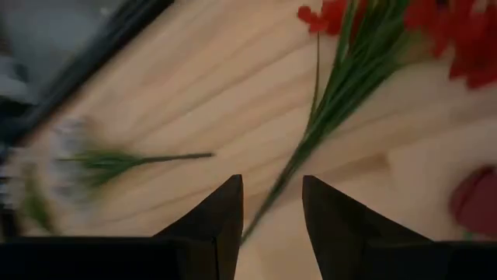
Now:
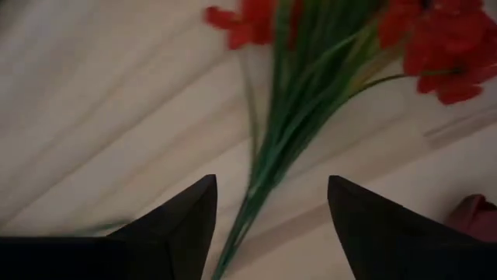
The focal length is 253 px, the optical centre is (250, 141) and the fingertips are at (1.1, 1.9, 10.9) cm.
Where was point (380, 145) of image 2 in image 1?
[411, 119]
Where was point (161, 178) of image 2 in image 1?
[241, 125]
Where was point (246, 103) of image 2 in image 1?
[315, 75]
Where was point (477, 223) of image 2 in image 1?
[473, 197]
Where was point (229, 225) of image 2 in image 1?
[281, 168]
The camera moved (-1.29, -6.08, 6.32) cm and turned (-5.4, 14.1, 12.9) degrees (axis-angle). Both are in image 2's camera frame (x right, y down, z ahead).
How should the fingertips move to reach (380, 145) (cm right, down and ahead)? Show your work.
Same point in image 1: (411, 119)
Lens distortion: small
Corrected for the turn = (411, 119) rotated by (5.4, -14.1, -12.9) degrees = (326, 73)
Shift in y = 73 − 145 = -72 px
Pixels from centre = 73 − 141 = -68 px
Depth = (focal length × move down − pixels from centre × move ahead) ÷ shift = (253 × (-6.08) − (-68) × 6.32) ÷ (-72) = (-1538.24 − (-429.76)) ÷ (-72) = -1108.48 ÷ (-72) = 15.4 cm
Right of the camera = (x − centre x) × depth ÷ focal length = (380 − 250) × 15.4 ÷ 253 = 7.9 cm
Down from the camera = (y − centre y) × depth ÷ focal length = (145 − 141) × 15.4 ÷ 253 = 0.2 cm
Offset = (right, down, depth) − fingertips = (7.9, 0.2, 15.4) − (1.1, 1.9, 10.9) = (6.8, -1.7, 4.5) cm
Between the fingers? no
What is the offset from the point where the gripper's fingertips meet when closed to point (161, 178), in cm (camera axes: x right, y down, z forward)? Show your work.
Same point in image 1: (241, 125)
Lens distortion: small
Corrected for the turn = (241, 125) rotated by (5.4, -14.1, -12.9) degrees = (170, 110)
Shift in y = 110 − 178 = -68 px
Pixels from centre = 110 − 141 = -31 px
Depth = (focal length × move down − pixels from centre × move ahead) ÷ shift = (253 × (-6.08) − (-31) × 6.32) ÷ (-68) = (-1538.24 − (-195.92)) ÷ (-68) = -1342.32 ÷ (-68) = 19.7 cm
Right of the camera = (x − centre x) × depth ÷ focal length = (161 − 250) × 19.7 ÷ 253 = -6.9 cm
Down from the camera = (y − centre y) × depth ÷ focal length = (178 − 141) × 19.7 ÷ 253 = 2.9 cm
Offset = (right, down, depth) − fingertips = (-6.9, 2.9, 19.7) − (1.1, 1.9, 10.9) = (-8.0, 1.0, 8.8) cm
Between the fingers? no
